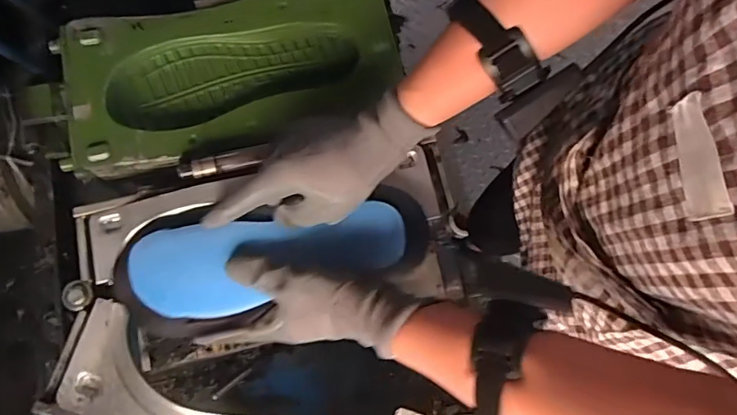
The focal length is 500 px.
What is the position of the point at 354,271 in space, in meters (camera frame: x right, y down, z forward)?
(-0.014, 0.059, 0.466)

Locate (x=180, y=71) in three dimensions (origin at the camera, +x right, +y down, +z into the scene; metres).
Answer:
(-0.216, -0.156, 0.559)

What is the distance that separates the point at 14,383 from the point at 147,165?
1.054 metres

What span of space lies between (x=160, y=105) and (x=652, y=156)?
0.475 m

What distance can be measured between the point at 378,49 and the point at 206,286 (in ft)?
1.011

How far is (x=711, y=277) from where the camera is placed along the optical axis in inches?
10.20

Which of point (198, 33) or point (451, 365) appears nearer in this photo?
point (451, 365)

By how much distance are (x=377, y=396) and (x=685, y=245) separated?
432mm

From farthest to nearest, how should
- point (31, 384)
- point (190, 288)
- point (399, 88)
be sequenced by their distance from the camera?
1. point (31, 384)
2. point (190, 288)
3. point (399, 88)

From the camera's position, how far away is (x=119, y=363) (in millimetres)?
456

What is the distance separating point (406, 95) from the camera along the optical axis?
390 mm

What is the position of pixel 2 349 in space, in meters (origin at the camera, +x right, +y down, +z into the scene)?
(-0.874, 0.337, 1.174)

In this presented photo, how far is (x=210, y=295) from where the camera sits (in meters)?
0.447

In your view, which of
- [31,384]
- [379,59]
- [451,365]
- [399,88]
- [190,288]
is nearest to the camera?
[451,365]

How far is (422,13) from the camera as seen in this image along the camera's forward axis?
5.044ft

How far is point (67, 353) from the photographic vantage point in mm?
466

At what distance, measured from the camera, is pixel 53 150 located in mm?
516

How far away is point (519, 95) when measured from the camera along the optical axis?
1.295ft

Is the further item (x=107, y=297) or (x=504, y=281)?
(x=107, y=297)

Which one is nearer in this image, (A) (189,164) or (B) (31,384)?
(A) (189,164)

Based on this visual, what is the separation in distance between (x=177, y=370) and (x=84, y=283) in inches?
7.14

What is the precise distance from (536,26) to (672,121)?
13.2 centimetres

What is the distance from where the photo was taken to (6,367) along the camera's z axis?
1.187 m
